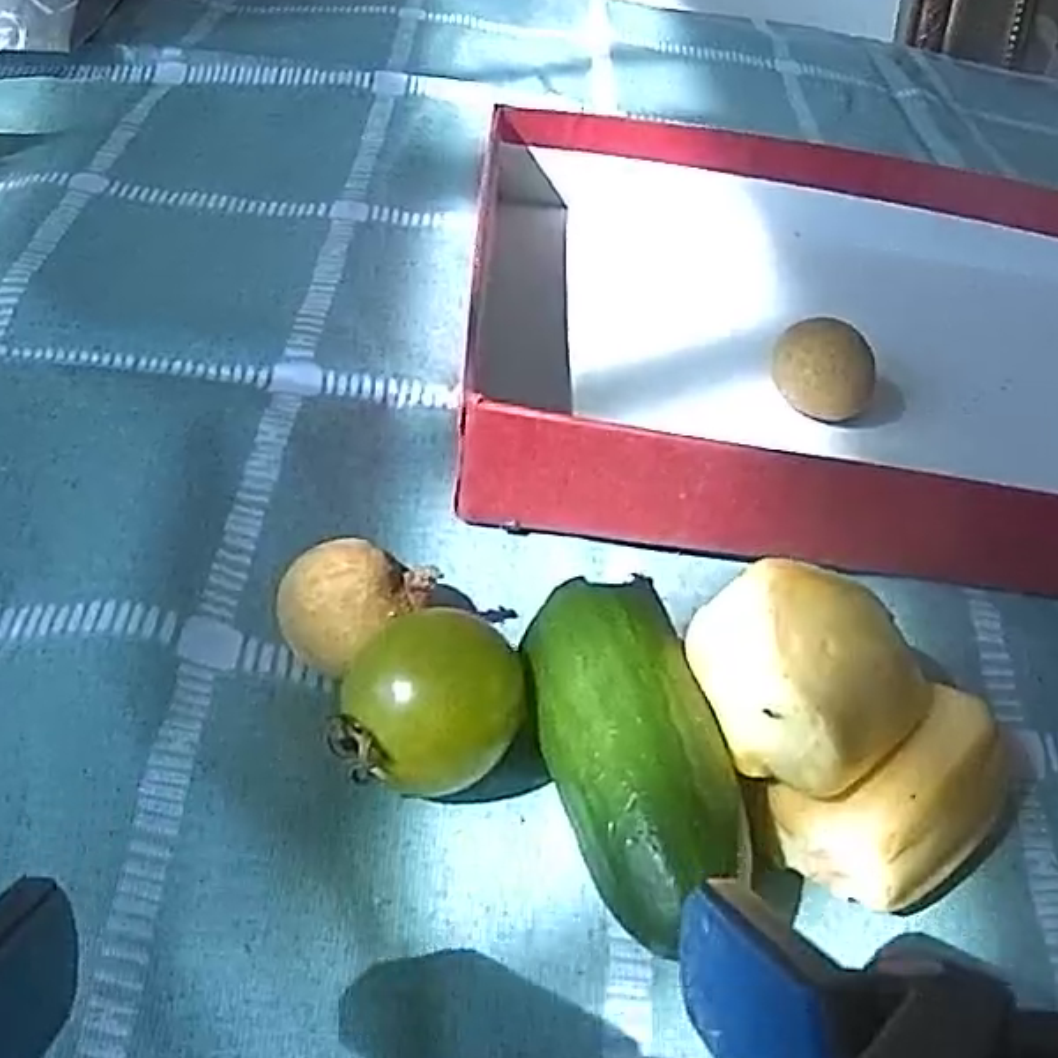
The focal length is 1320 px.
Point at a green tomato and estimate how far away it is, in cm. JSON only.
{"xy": [438, 692], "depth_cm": 23.4}
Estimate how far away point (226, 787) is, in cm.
24.2
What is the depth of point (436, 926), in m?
0.23
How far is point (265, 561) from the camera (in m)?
0.29
